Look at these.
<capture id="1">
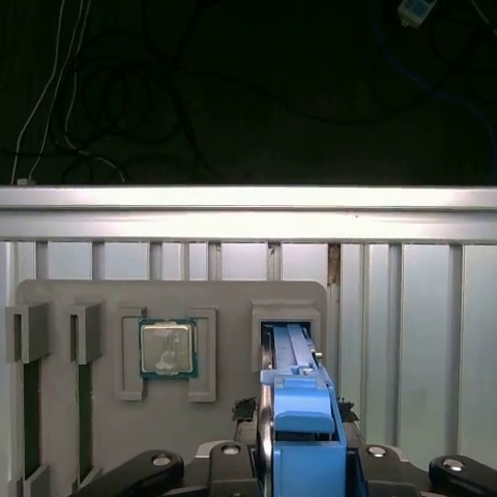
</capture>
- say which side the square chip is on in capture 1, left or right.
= left
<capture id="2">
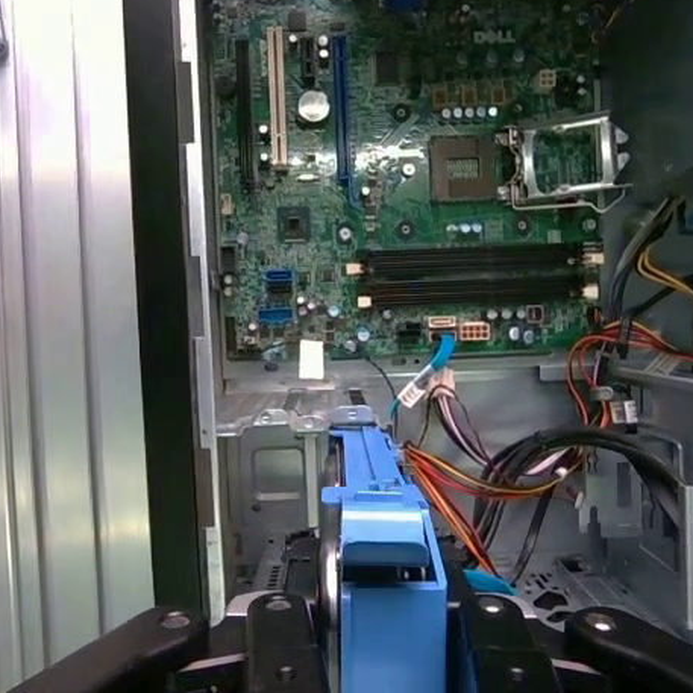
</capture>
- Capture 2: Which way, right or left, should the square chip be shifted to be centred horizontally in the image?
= left
